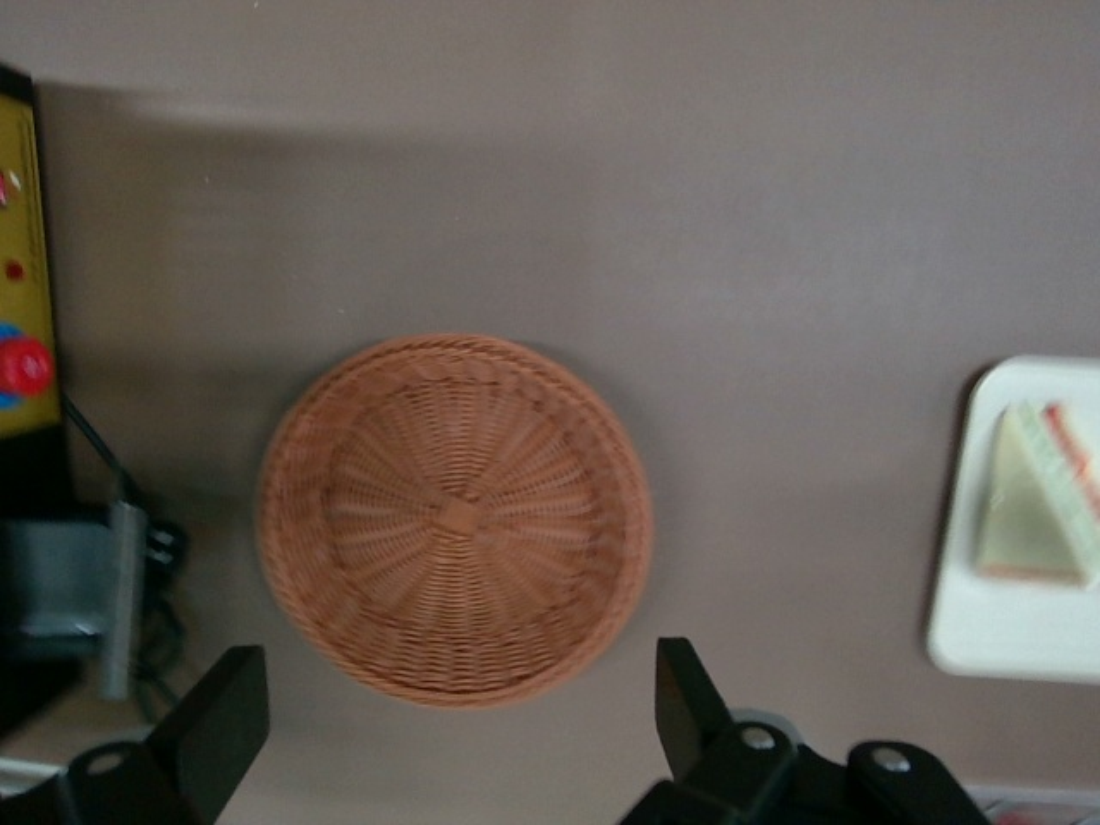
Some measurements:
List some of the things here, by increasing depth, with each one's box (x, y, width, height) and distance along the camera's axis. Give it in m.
yellow control box: [0, 95, 62, 343]; 0.490 m
brown wicker basket: [258, 335, 393, 371]; 0.538 m
white rectangular plate: [928, 356, 172, 328]; 0.558 m

